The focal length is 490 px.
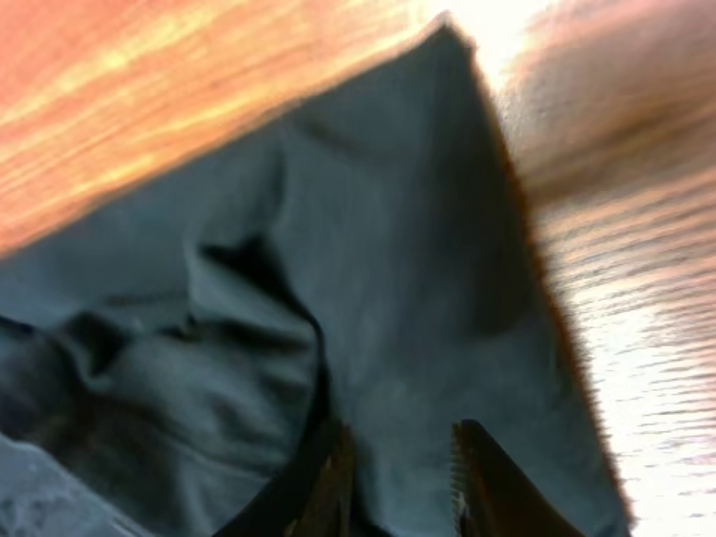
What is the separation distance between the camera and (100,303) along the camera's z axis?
7.78 inches

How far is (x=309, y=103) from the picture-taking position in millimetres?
134

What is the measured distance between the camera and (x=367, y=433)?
0.17m

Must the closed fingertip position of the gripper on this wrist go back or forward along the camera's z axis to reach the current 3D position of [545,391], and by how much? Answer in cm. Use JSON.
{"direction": "forward", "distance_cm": 4.4}

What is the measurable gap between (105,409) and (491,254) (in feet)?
0.52

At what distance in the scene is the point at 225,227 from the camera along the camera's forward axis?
158 mm

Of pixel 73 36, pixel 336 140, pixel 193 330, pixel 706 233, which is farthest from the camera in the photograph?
pixel 193 330

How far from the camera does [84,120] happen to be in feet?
0.55

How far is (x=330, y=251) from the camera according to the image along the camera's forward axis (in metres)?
0.15

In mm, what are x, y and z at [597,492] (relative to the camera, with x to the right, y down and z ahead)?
(75, 71, 146)

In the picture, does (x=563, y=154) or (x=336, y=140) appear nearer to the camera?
(x=563, y=154)

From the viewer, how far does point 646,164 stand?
0.347ft

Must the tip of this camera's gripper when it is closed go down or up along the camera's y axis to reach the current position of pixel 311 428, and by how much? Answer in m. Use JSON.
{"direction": "down", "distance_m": 0.023}

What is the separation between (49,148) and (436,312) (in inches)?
5.84

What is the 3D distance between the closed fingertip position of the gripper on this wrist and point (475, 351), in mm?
54

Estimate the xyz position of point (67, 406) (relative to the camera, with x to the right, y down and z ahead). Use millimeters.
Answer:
(-109, 52, 192)

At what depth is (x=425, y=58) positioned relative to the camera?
11.7 centimetres

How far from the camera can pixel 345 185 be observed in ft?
0.46

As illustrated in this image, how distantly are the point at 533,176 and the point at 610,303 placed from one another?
4.0 cm

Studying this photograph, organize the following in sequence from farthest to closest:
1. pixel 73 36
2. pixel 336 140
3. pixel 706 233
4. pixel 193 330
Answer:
1. pixel 193 330
2. pixel 73 36
3. pixel 336 140
4. pixel 706 233

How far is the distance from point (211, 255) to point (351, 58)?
0.08m

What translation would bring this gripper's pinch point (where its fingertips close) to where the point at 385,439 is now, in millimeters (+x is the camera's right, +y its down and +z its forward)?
(2, 25, 73)

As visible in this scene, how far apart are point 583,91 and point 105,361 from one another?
0.19m

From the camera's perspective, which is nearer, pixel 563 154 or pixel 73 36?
pixel 563 154

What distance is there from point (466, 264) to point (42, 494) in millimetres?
250

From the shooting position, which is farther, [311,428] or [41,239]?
[41,239]

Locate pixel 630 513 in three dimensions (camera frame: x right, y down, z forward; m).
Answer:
(0.086, 0.078, 0.145)
